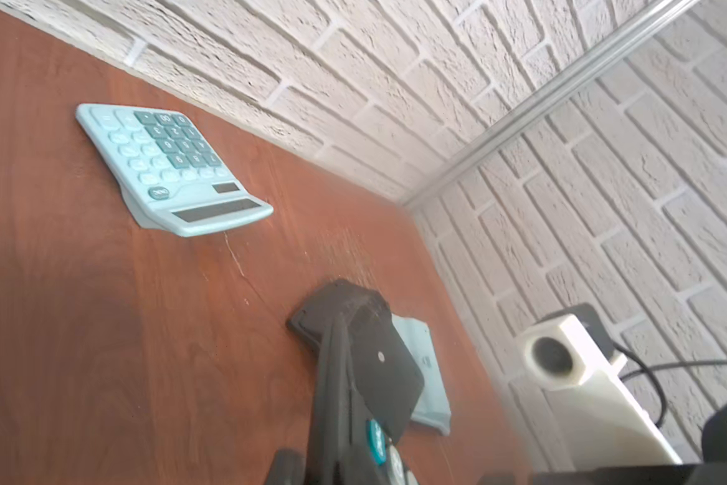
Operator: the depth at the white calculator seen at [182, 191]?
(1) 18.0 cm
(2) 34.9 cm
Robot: (2)
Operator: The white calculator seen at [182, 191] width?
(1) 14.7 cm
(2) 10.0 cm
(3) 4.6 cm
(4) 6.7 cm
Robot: (1)
